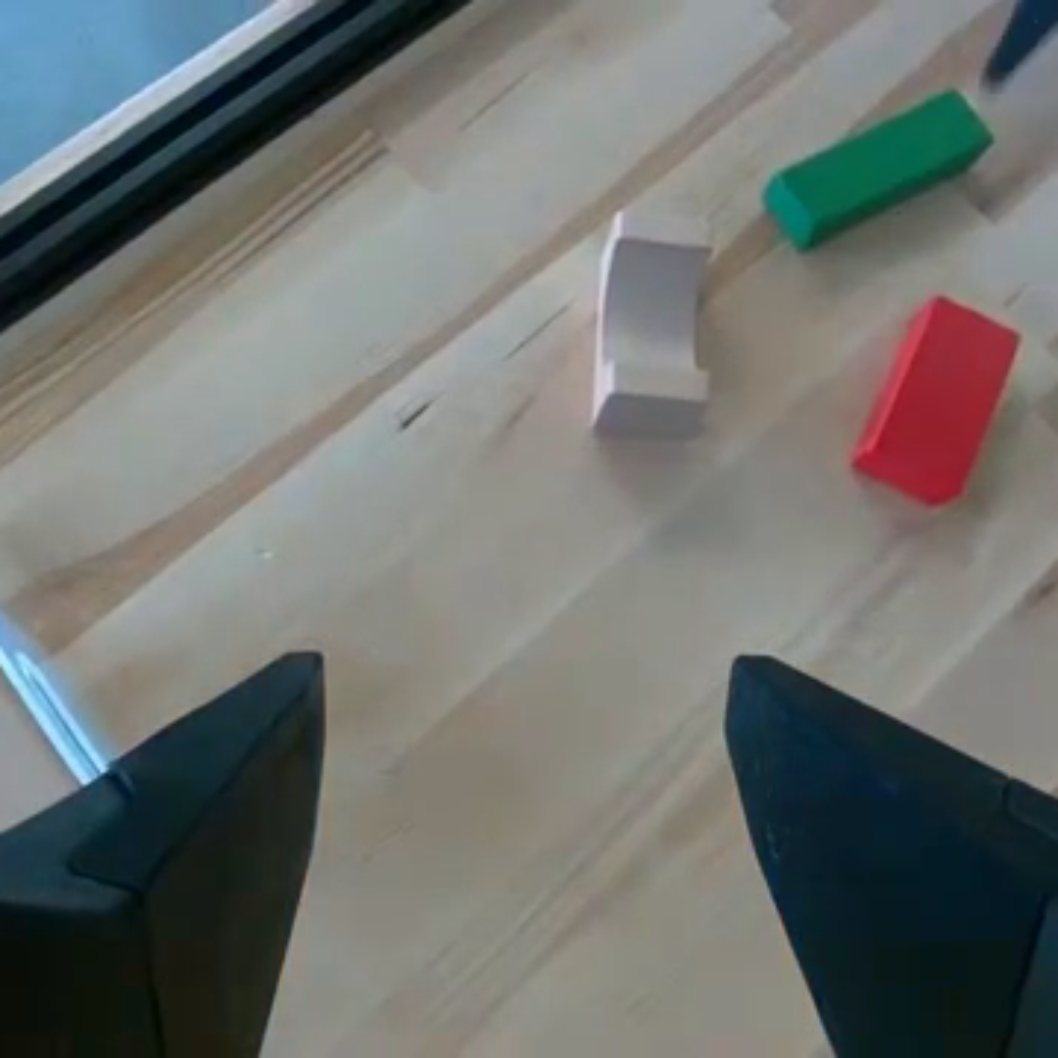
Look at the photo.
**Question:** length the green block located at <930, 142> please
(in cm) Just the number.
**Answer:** 8.0

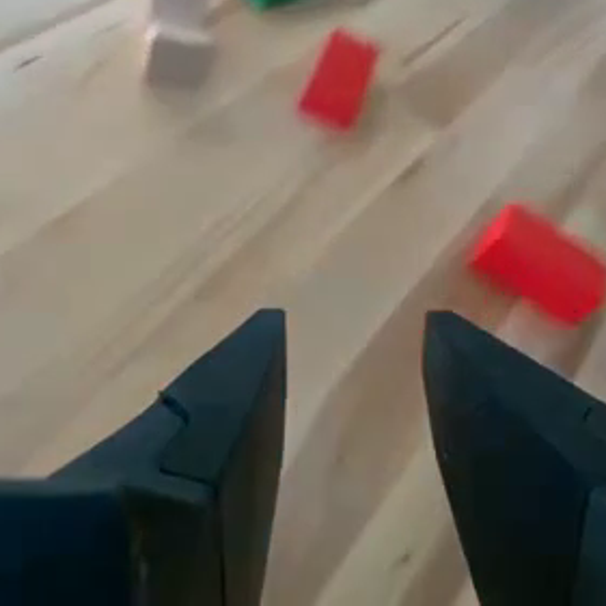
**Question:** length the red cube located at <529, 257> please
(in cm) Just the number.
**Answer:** 6.4

